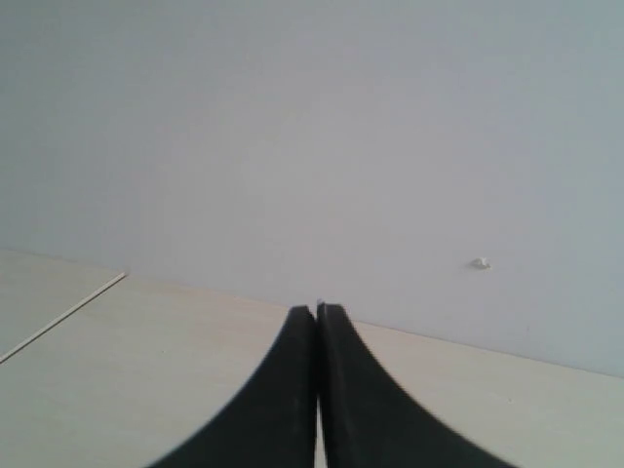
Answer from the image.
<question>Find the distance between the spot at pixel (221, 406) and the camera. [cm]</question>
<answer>approx. 50.4 centimeters</answer>
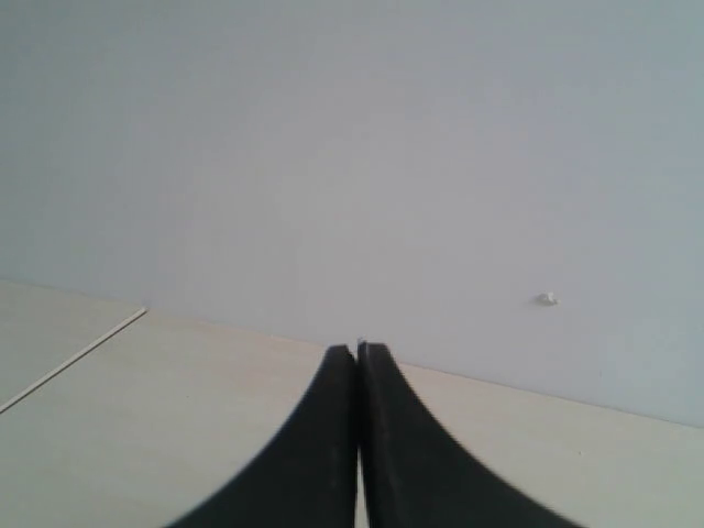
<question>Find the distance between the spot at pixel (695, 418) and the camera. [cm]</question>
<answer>approx. 67.8 centimeters</answer>
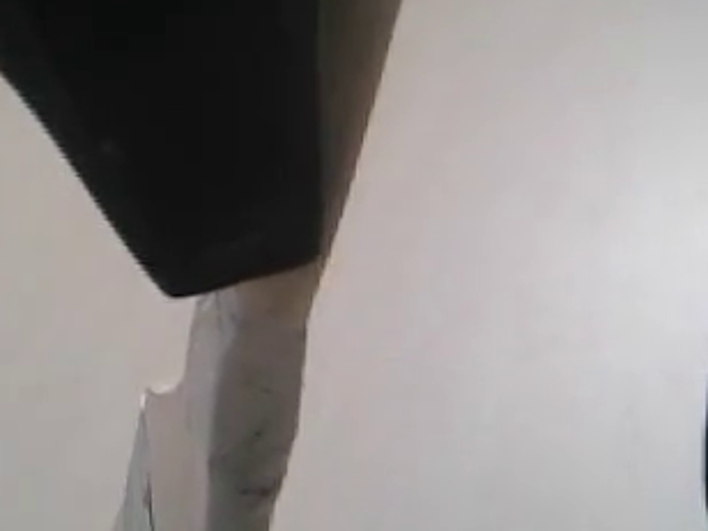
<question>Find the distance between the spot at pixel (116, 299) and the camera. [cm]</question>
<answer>approx. 38.1 centimeters</answer>
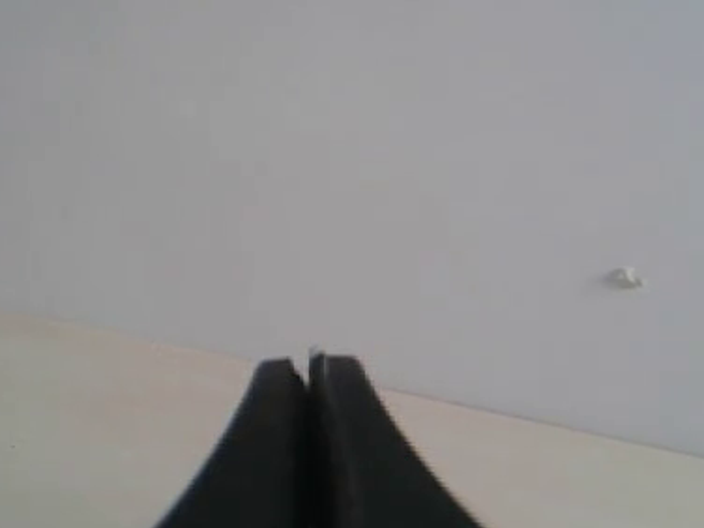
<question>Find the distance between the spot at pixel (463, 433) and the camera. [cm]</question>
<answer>approx. 70.4 centimeters</answer>
